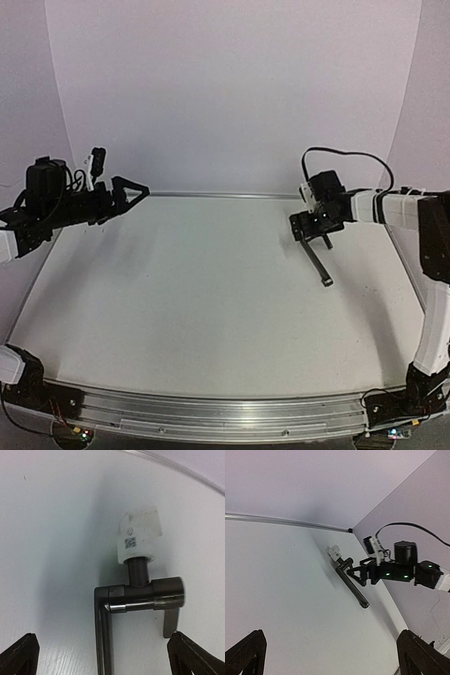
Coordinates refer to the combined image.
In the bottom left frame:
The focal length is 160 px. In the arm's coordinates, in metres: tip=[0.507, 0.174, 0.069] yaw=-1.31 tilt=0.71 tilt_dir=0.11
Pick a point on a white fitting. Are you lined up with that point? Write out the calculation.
White fitting: pixel (138, 544)
Where the gripper would land if lowered straight down: (98, 630)
Offset right in the image: about 0.033 m
Offset up in the image: about 0.076 m
Image right, in the arm's axes = (cos(yaw), sin(yaw)) = (cos(-1.31), sin(-1.31)) = (0.258, -0.966)
Image up, in the arm's axes = (-sin(yaw), cos(yaw)) = (0.966, 0.258)
Move = offset right * image right + offset up * image up = 0.033 * (0.258, -0.966) + 0.076 * (0.966, 0.258) = (0.082, -0.012) m
New position = tip + move = (0.507, 0.174) + (0.082, -0.012) = (0.589, 0.162) m
Distance to move = sqrt(0.082^2 + (-0.012)^2) = 0.083 m
Lined up (within 0.02 m)? 0.083 >= 0.02, so no
